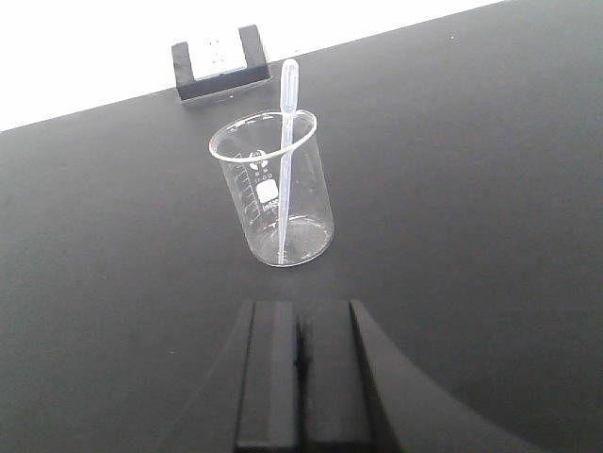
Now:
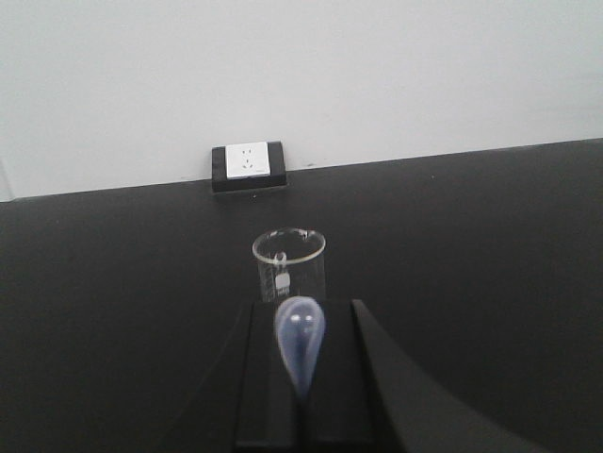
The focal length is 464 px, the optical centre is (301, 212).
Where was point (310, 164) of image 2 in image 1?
[297, 50]
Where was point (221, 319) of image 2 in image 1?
[192, 251]
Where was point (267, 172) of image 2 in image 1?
[242, 65]
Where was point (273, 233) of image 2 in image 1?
[240, 123]
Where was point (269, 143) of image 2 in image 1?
[241, 29]
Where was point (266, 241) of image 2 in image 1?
[230, 135]
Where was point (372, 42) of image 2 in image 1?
out of view
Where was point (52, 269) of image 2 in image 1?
out of view
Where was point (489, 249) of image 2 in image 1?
[544, 109]
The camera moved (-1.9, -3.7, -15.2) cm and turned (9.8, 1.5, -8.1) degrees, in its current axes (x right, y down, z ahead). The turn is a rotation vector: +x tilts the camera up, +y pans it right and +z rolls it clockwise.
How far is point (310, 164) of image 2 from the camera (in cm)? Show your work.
Match in image 1: (297, 50)
Lens distortion: small
With the camera's turn undone = (297, 50) rotated by (-9.8, -1.5, 8.1) degrees = (302, 135)
Disparity in y = 135 - 164 = -29 px
Pixels from centre = 135 - 212 = -77 px
Depth = (focal length * move down - pixels from centre * move ahead) / disparity = (464 * (-3.7) - (-77) * (-15.2)) / (-29) = (-1716.8 - 1170.4) / (-29) = -2887.2 / (-29) = 99.6 cm
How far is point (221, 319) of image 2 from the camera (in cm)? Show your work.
Match in image 1: (192, 251)
Lens distortion: small
With the camera's turn undone = (192, 251) rotated by (-9.8, -1.5, 8.1) degrees = (166, 316)
Disparity in x = 166 - 221 = -55 px
Pixels from centre = 166 - 301 = -135 px
Depth = (focal length * move right - pixels from centre * move ahead) / disparity = (464 * (-1.9) - (-135) * (-15.2)) / (-55) = (-881.6 - 2052) / (-55) = -2933.6 / (-55) = 53.3 cm
